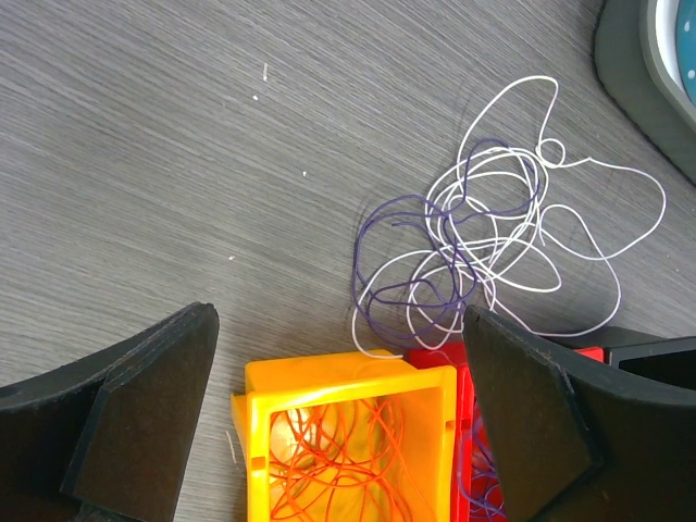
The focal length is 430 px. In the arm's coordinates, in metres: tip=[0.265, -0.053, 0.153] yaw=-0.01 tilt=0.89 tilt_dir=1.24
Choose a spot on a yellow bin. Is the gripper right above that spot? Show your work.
Yellow bin: pixel (346, 381)
Going straight down, the gripper lands at: (262, 282)
Error right in the picture ≈ 0.028 m
Error up in the picture ≈ -0.046 m
Picture right, in the arm's axes = (cos(yaw), sin(yaw)) = (cos(-0.01), sin(-0.01)) = (1.000, -0.010)
Picture up, in the arm's axes = (-sin(yaw), cos(yaw)) = (0.010, 1.000)
Move = error right * picture right + error up * picture up = 0.028 * (1.000, -0.010) + (-0.046) * (0.010, 1.000) = (0.028, -0.046) m
Goal = tip + move = (0.265, -0.053) + (0.028, -0.046) = (0.293, -0.099) m
Length of the move = sqrt(0.028^2 + (-0.046)^2) = 0.054 m
Lined up (within 0.02 m)? 0.054 >= 0.02, so no
